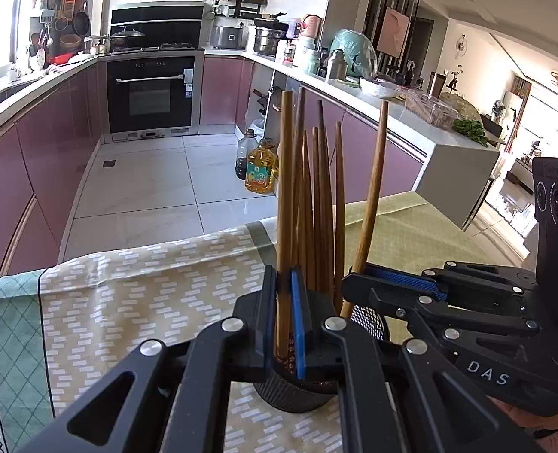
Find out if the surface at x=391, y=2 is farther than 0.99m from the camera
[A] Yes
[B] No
[A] Yes
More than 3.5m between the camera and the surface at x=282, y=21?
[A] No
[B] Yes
[A] No
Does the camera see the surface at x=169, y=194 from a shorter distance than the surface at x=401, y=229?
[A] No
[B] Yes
[A] No
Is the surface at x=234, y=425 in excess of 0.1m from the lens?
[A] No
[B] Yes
[B] Yes
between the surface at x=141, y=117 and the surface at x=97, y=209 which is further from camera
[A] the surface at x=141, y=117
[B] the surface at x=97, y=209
[A] the surface at x=141, y=117
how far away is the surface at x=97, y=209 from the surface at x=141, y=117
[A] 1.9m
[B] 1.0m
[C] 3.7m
[B] 1.0m
